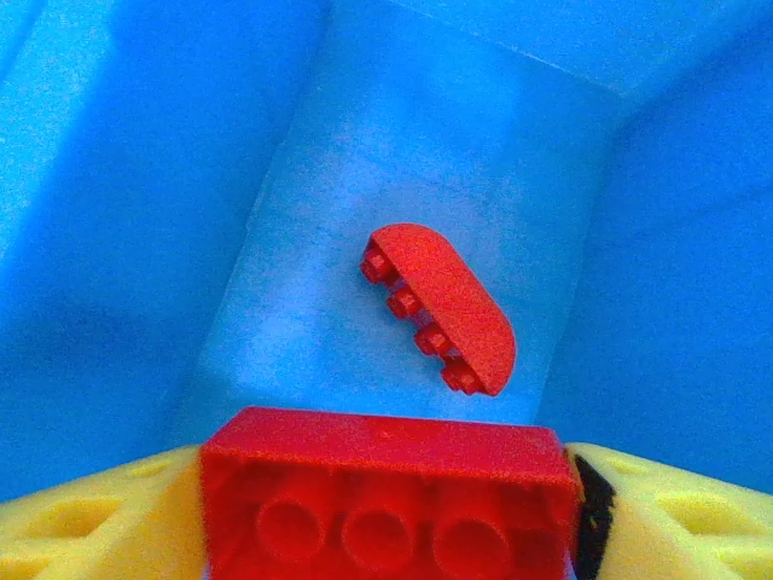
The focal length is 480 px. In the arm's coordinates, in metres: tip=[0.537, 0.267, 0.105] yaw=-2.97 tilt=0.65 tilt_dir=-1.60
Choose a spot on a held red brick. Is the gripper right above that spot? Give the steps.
Held red brick: at (387, 471)
Going straight down, the gripper lands at: (388, 470)
Gap right in the image ≈ -0.003 m
Gap up in the image ≈ 0.004 m
Image right, in the arm's axes = (cos(yaw), sin(yaw)) = (cos(-2.97), sin(-2.97)) = (-0.985, -0.171)
Image up, in the arm's axes = (-sin(yaw), cos(yaw)) = (0.171, -0.985)
Move = gap right * image right + gap up * image up = -0.003 * (-0.985, -0.171) + 0.004 * (0.171, -0.985) = (0.004, -0.003) m
Target = tip + move = (0.537, 0.267) + (0.004, -0.003) = (0.541, 0.264) m
Distance to move = sqrt(0.004^2 + (-0.003)^2) = 0.005 m
Lined up (within 0.02 m)? 0.005 < 0.02, so yes
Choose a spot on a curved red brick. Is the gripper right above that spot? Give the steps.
Curved red brick: at (442, 308)
Going straight down, the gripper lands at: (388, 470)
Gap right in the image ≈ 0.024 m
Gap up in the image ≈ 0.038 m
Image right, in the arm's axes = (cos(yaw), sin(yaw)) = (cos(-2.97), sin(-2.97)) = (-0.985, -0.171)
Image up, in the arm's axes = (-sin(yaw), cos(yaw)) = (0.171, -0.985)
Move = gap right * image right + gap up * image up = 0.024 * (-0.985, -0.171) + 0.038 * (0.171, -0.985) = (-0.017, -0.042) m
Target = tip + move = (0.537, 0.267) + (-0.017, -0.042) = (0.520, 0.225) m
Distance to move = sqrt((-0.017)^2 + (-0.042)^2) = 0.045 m
Lined up (within 0.02 m)? 0.045 >= 0.02, so no
